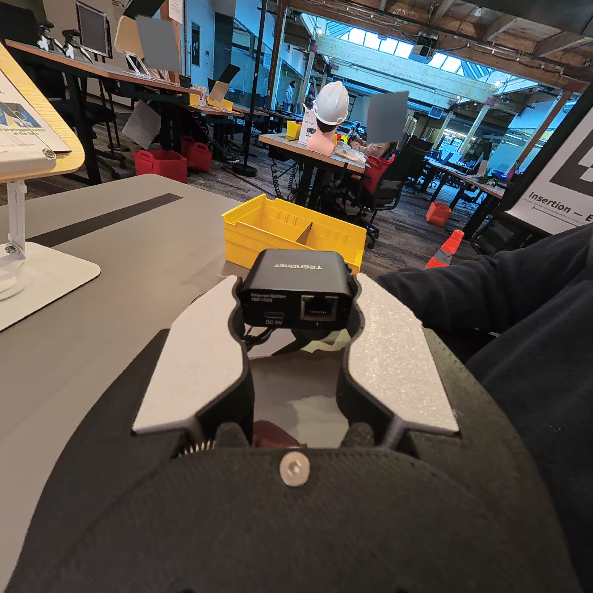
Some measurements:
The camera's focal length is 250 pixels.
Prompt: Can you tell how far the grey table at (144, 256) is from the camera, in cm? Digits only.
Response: 48.9

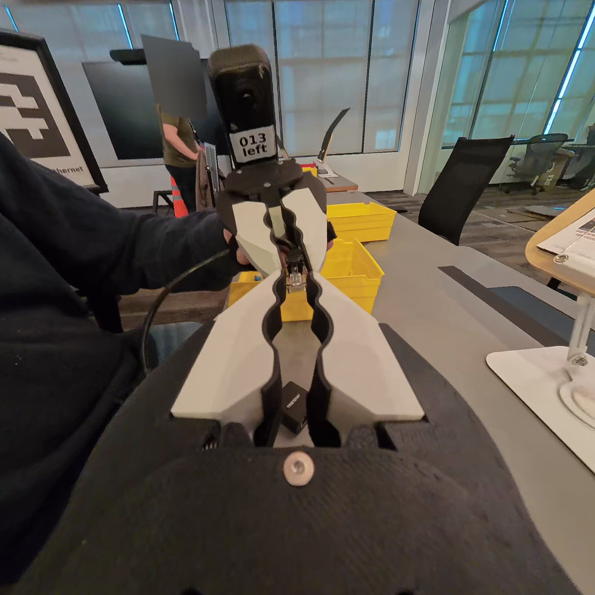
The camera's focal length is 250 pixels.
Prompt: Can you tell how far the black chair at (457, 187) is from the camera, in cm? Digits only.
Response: 123.1

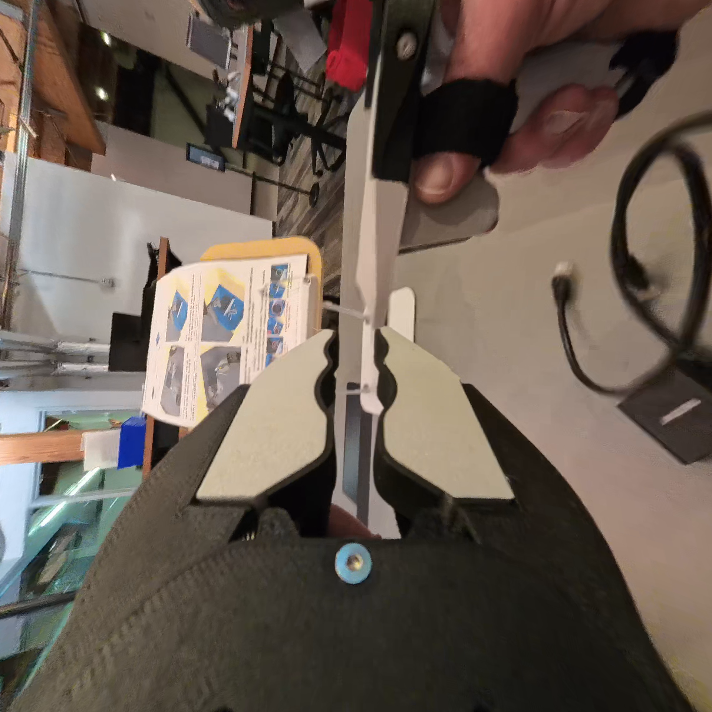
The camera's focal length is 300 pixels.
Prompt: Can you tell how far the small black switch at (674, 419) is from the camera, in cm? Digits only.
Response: 20.3

